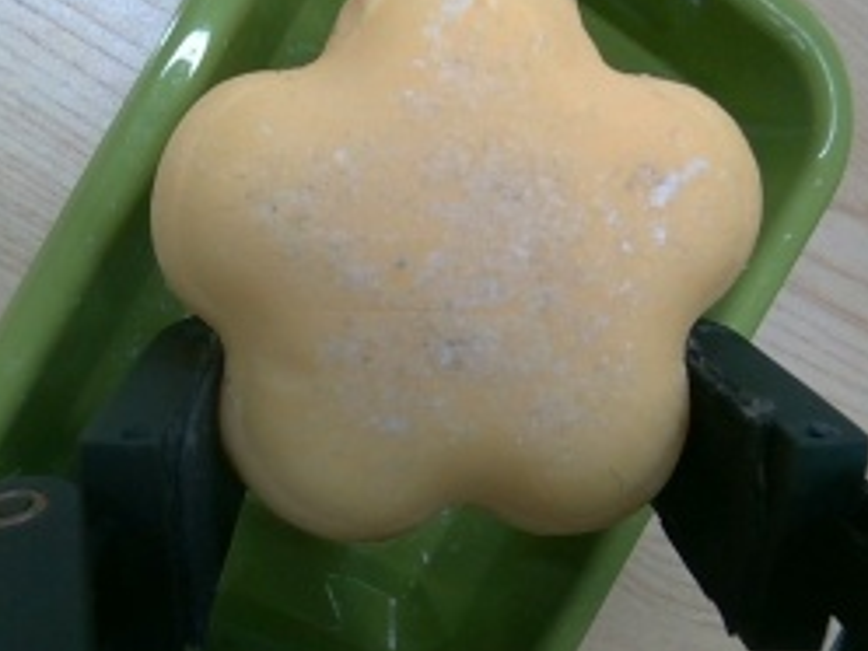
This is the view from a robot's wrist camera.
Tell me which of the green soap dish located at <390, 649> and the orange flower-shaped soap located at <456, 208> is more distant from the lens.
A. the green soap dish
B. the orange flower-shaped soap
A. the green soap dish
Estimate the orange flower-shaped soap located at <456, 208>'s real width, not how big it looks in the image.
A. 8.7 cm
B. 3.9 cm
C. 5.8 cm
C. 5.8 cm
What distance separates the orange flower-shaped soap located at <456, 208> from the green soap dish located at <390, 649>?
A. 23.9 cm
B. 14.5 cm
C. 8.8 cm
C. 8.8 cm
